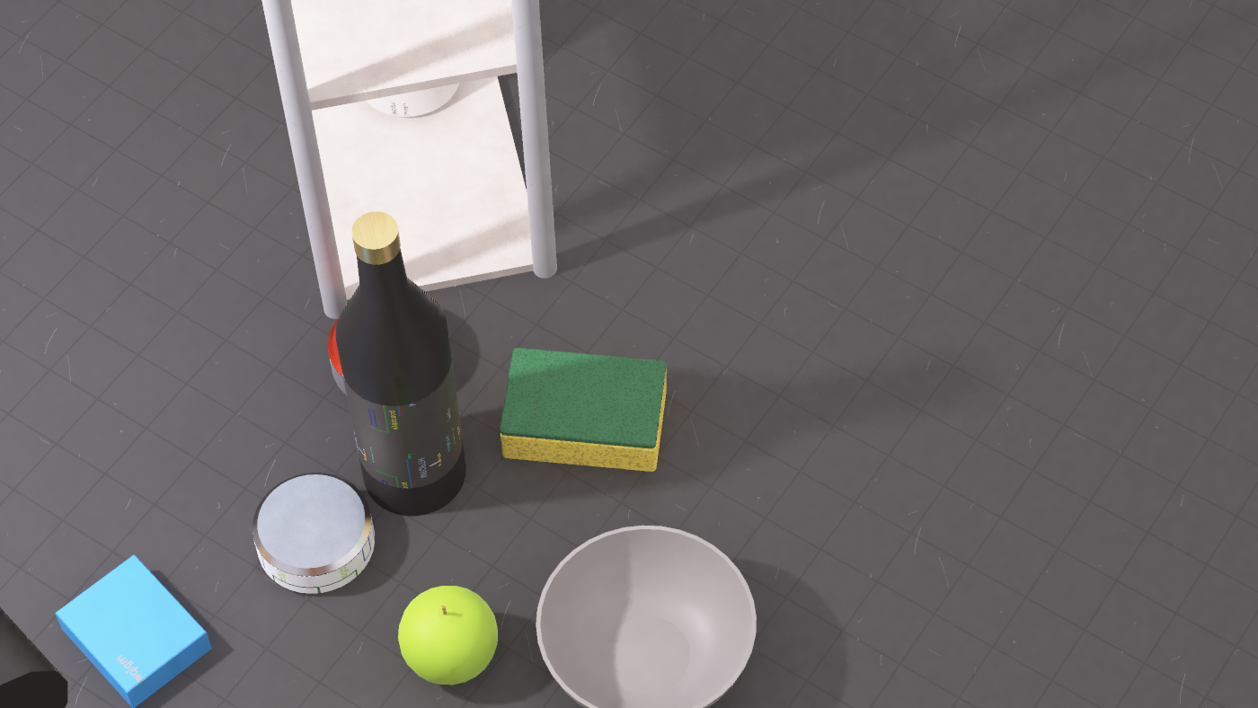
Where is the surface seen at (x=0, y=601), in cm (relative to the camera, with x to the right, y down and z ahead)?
(-45.0, 17.7, 188.3)

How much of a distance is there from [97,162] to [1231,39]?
92.5 cm

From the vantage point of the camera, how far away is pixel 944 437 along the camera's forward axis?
6.384 ft

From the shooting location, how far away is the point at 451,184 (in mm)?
2071

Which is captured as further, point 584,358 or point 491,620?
point 584,358

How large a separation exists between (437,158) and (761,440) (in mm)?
361

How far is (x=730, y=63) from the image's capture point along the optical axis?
214.6cm

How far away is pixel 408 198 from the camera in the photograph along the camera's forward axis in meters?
2.065

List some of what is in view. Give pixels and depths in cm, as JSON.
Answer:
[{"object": "box", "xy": [133, 631], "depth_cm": 183.8}, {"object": "can", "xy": [314, 533], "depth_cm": 186.9}]

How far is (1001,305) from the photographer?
79.12 inches

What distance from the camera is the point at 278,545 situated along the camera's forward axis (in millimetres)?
1864

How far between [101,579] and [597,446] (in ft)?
1.198

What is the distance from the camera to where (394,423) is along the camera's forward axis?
1.810 m

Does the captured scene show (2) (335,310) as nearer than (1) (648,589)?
No

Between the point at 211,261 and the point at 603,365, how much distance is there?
0.334m

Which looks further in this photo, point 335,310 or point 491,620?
point 335,310

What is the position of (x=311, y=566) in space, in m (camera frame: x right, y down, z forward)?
(-0.224, 0.150, 1.854)

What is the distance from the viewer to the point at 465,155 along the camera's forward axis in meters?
2.087
